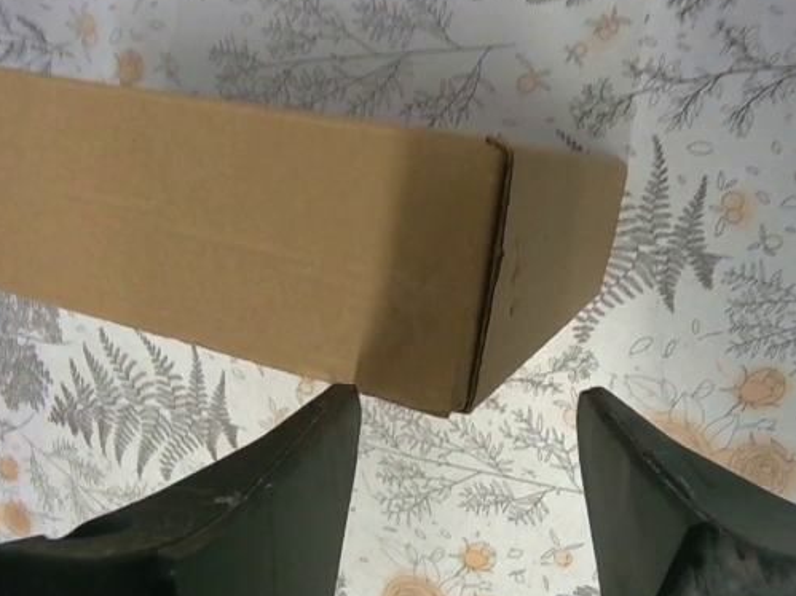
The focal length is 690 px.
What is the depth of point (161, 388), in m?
0.427
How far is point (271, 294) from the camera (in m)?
0.162
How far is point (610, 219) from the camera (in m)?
0.292
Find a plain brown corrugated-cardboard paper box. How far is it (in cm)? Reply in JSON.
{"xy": [362, 252], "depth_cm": 15.3}
